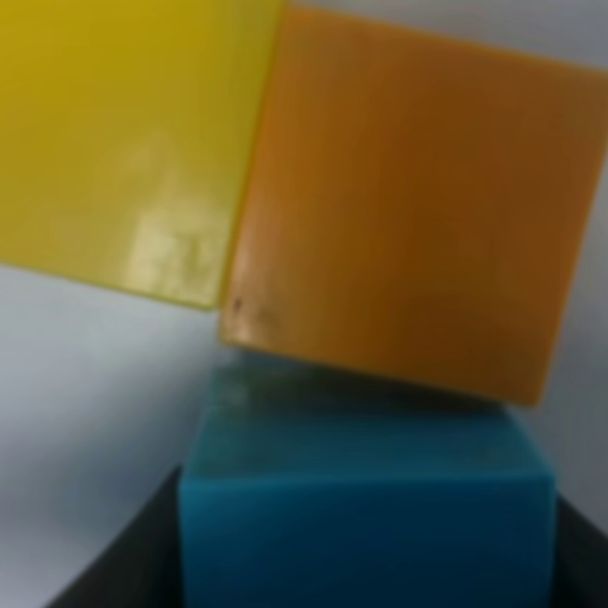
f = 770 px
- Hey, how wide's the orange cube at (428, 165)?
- The estimated width of the orange cube at (428, 165) is 4.1 cm.
